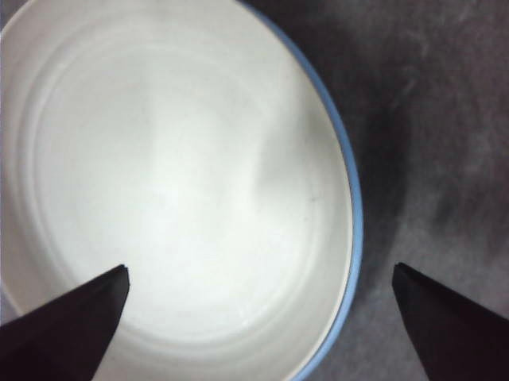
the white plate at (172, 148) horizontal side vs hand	left
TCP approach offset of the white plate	7.7 cm
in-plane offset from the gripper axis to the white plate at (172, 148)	left by 4.7 cm, then up by 2.5 cm
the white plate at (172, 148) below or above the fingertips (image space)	above
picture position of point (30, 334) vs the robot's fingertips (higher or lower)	lower
